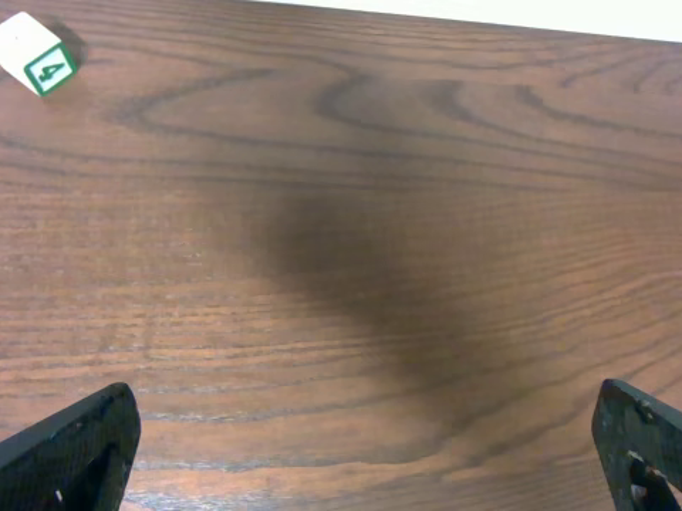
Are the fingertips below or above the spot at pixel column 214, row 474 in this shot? Above.
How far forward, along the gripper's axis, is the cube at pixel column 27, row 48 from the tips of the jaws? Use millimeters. 221 millimeters.
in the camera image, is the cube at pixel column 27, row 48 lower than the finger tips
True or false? False.
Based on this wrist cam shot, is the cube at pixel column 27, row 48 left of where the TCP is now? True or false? True.
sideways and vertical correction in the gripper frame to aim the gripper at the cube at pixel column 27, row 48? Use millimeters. Left 196 millimeters, then up 69 millimeters.
